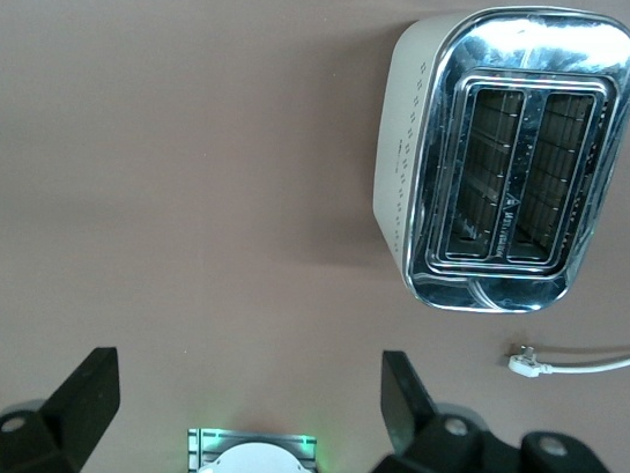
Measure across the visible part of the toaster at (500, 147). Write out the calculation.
Real span: about 24.1 cm
Edge pixels: (474, 311), (524, 7)
Apparent span = sqrt((524 - 474)^2 + (311 - 7)^2) = 308 px
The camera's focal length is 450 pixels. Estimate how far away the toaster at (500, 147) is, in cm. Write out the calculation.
Distance = focal length * real span / apparent span = 450 * 24.1 / 308 = 35.2 cm
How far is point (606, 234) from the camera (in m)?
0.553
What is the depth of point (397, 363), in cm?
13.5
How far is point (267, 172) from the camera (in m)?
0.534
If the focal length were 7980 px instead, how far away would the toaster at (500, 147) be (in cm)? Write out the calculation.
Distance = focal length * real span / apparent span = 7980 * 24.1 / 308 = 624.4 cm
